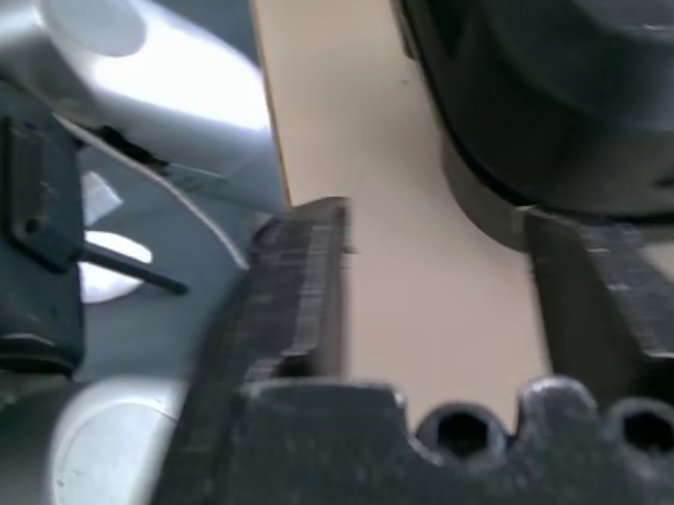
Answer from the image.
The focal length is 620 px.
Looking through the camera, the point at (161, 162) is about 413 mm away.
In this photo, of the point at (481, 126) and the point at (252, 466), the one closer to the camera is the point at (252, 466).
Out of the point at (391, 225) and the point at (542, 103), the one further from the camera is the point at (391, 225).
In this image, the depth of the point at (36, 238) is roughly 261 mm.
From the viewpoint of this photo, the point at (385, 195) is 166 mm away.
